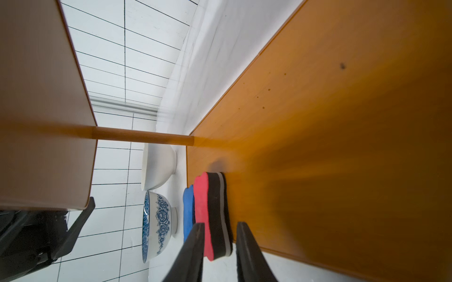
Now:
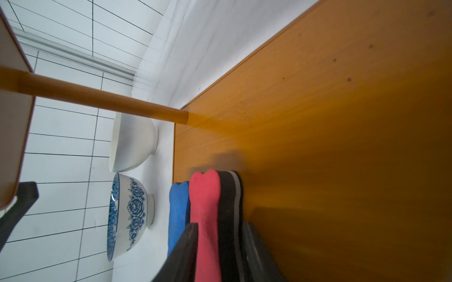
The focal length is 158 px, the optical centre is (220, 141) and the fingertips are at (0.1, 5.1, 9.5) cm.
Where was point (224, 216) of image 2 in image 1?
[212, 200]
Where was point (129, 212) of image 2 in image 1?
[157, 219]
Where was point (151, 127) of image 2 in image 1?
[171, 152]
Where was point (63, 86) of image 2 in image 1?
[114, 131]
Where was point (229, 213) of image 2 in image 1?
[216, 199]
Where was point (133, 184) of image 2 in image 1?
[159, 198]
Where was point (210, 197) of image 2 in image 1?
[204, 190]
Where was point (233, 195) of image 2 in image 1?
[219, 187]
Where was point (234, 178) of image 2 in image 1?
[219, 176]
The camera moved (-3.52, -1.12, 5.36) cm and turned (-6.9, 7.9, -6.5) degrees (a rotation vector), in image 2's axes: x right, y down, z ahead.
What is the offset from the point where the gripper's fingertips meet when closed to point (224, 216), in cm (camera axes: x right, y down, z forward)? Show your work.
In image 1: (212, 200)
Lens distortion: small
With the camera's turn undone = (212, 200) rotated by (6.9, -7.9, 6.5) degrees = (185, 178)
Parallax in x = 185 - 224 = -39 px
Pixels from centre = 185 - 220 = -35 px
Depth = (focal length · move right - pixels from centre · move ahead) / parallax = (158 · (-3.52) - (-35) · 5.36) / (-39) = (-556.16 - (-187.6)) / (-39) = -368.56 / (-39) = 9.5 cm
Right of the camera ≈ 0.3 cm
Down from the camera ≈ 4.2 cm
Offset = (right, down, depth) - fingertips = (0.3, 4.2, 9.5) - (0.1, 5.1, 9.5) = (0.2, -0.9, 0.0) cm
Would closing now pinch that exact spot? yes
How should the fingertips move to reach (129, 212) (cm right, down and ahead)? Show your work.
In image 1: (157, 219)
Lens distortion: small
With the camera's turn undone = (157, 219) rotated by (6.9, -7.9, 6.5) degrees = (126, 192)
Parallax in y = 192 - 212 = -20 px
Pixels from centre = 192 - 141 = 51 px
Depth = (focal length · move down - pixels from centre · move ahead) / parallax = (158 · (-1.12) - 51 · 5.36) / (-20) = (-176.96 - 273.36) / (-20) = -450.32 / (-20) = 22.5 cm
Right of the camera ≈ -12.9 cm
Down from the camera ≈ 9.4 cm
Offset = (right, down, depth) - fingertips = (-12.9, 9.4, 22.5) - (0.1, 5.1, 9.5) = (-13.0, 4.3, 13.0) cm
Would closing now pinch that exact spot? no
